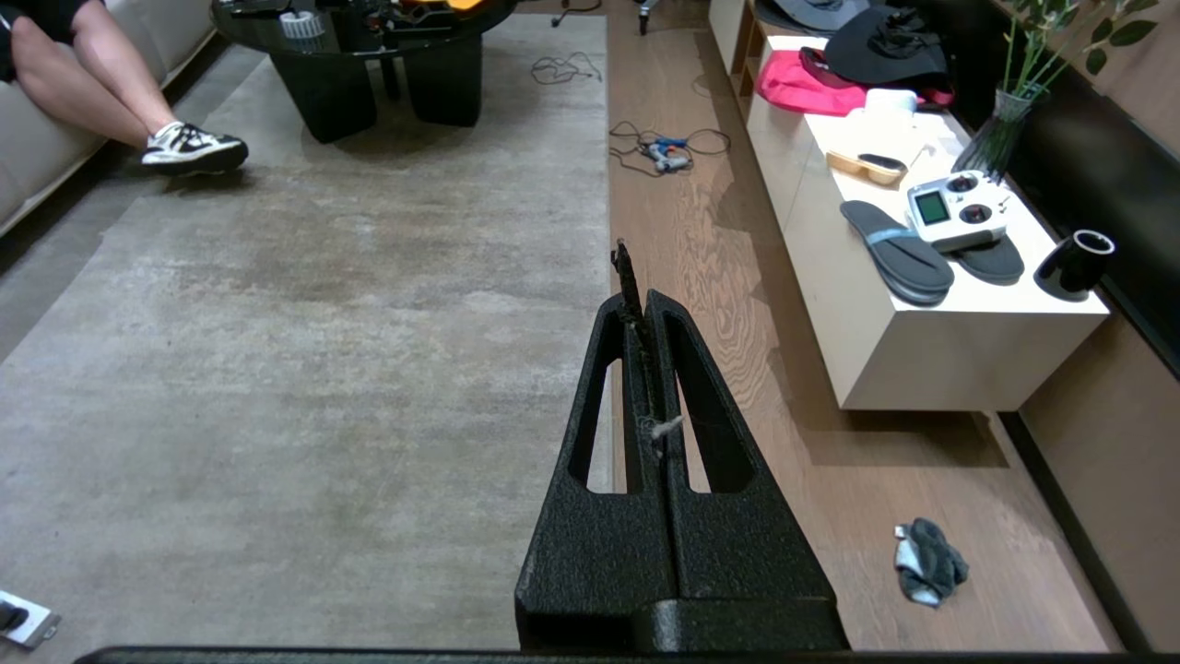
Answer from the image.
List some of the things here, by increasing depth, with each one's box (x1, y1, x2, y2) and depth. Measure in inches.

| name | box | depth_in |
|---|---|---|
| black cup | [1035, 230, 1115, 302] | 39.6 |
| gray slipper | [840, 201, 954, 305] | 40.5 |
| gray slipper | [948, 235, 1025, 285] | 42.0 |
| gray cloth | [895, 518, 969, 608] | 42.6 |
| white cabinet | [746, 94, 1108, 411] | 42.8 |
| white remote controller | [907, 171, 1012, 253] | 43.2 |
| glass vase | [953, 89, 1033, 182] | 46.9 |
| gray rug | [0, 15, 609, 664] | 53.1 |
| pink cap | [756, 49, 867, 116] | 57.8 |
| black hat | [824, 6, 948, 86] | 61.1 |
| black round coffee table | [211, 0, 516, 143] | 64.3 |
| blue power tool | [643, 136, 691, 173] | 80.4 |

